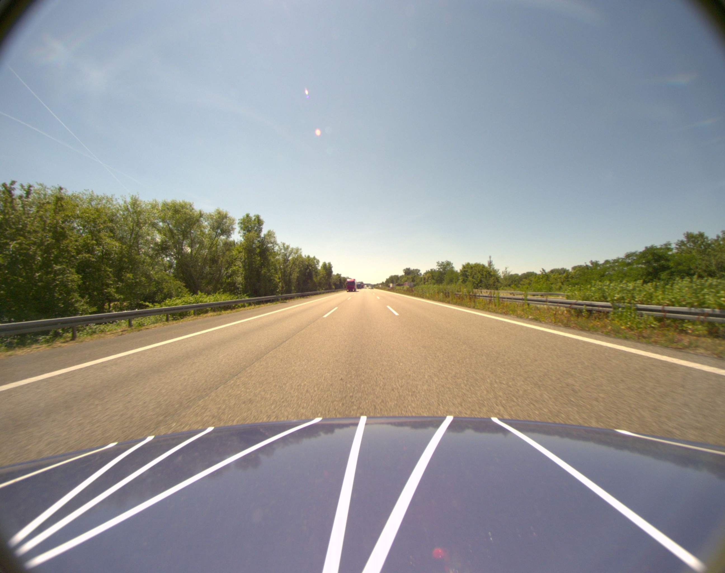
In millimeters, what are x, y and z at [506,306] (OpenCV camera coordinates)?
(7105, 844, 12696)

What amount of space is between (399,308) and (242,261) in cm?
2142

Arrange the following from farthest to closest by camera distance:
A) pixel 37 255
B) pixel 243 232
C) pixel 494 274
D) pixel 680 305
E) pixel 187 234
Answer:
pixel 494 274 > pixel 243 232 > pixel 187 234 > pixel 37 255 > pixel 680 305

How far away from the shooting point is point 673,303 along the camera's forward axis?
6.76 metres

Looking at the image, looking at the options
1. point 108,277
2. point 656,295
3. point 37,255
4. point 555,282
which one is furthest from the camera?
point 555,282

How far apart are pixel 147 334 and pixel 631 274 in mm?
44417

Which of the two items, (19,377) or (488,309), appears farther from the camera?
(488,309)

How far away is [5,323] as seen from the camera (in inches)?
375

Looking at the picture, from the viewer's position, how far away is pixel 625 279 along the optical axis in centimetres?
3038

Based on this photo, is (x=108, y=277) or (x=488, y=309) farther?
(x=108, y=277)

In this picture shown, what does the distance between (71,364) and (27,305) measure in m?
7.96

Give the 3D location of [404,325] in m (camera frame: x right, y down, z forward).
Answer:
(1.68, 1.47, 10.44)

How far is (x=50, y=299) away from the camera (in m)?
10.6

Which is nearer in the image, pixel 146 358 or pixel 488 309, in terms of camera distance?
pixel 146 358

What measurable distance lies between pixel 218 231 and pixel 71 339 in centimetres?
1844

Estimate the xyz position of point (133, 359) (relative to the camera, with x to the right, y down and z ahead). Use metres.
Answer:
(-5.75, 1.74, 6.34)

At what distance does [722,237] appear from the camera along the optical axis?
2410cm

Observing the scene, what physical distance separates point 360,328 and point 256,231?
83.1 feet

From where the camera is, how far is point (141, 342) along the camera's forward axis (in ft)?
27.8

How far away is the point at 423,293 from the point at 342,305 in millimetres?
12882

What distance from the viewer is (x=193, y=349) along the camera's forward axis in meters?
7.21

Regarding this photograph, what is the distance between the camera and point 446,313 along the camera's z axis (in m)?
14.0

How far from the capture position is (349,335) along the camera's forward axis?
27.8 feet
